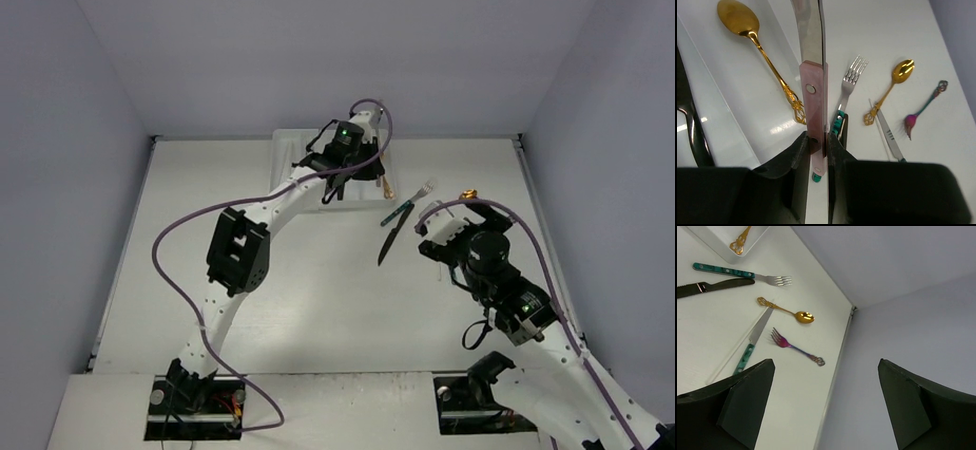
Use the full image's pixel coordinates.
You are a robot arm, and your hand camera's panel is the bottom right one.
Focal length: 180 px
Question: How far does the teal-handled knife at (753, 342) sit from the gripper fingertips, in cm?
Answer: 27.7

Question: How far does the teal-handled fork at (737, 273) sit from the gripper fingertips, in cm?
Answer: 32.7

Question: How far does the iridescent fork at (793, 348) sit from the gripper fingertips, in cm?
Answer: 32.0

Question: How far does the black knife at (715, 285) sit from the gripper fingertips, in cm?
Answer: 30.5

